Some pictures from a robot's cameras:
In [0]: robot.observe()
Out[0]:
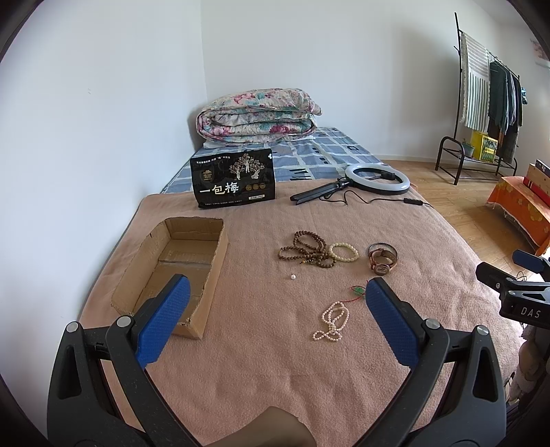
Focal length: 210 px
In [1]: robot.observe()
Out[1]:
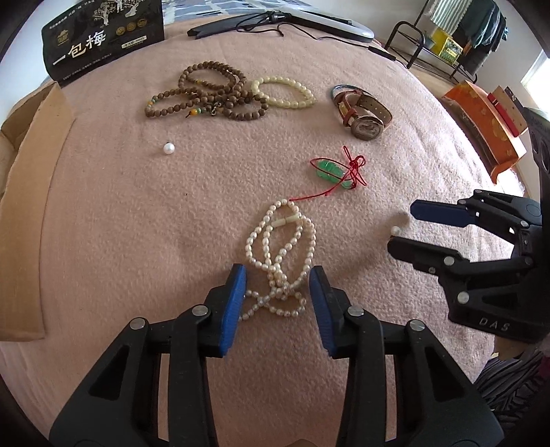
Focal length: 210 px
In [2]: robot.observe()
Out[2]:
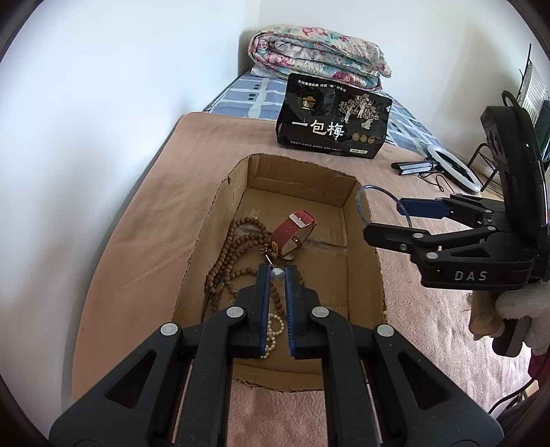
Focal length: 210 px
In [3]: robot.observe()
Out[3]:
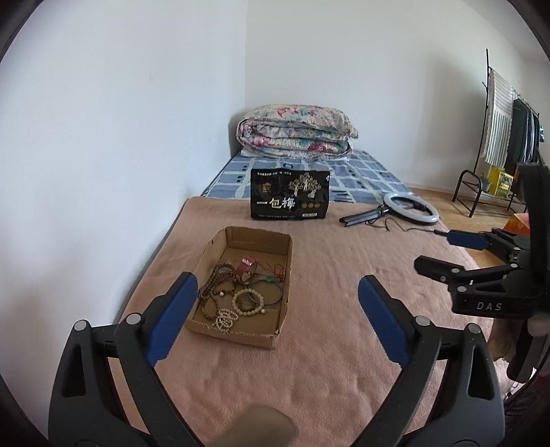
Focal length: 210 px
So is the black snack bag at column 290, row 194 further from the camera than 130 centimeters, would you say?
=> Nope
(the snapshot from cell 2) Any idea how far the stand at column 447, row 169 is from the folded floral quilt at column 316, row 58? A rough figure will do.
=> About 77 centimeters.
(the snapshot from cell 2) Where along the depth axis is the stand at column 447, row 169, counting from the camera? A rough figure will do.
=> 47 centimeters or so.
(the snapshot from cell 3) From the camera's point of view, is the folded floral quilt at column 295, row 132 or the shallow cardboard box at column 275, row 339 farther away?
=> Farther: the folded floral quilt
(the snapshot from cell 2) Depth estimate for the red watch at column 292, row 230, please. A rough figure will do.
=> It's 21 centimeters away.
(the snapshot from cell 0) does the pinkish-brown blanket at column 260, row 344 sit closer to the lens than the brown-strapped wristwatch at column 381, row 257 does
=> Yep
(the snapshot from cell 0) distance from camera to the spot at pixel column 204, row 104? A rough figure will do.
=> It's 134 centimeters away.
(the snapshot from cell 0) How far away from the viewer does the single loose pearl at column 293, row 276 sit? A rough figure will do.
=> Somewhere near 38 centimeters.
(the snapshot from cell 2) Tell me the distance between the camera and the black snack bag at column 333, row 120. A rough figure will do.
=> 38 centimeters, roughly.
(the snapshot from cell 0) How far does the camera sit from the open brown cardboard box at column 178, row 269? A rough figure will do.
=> It's about 40 centimeters away.
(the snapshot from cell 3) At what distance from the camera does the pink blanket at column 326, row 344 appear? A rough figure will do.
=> Its depth is about 31 centimeters.
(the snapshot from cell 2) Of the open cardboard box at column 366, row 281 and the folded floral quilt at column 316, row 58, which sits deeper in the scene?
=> The folded floral quilt is further away.
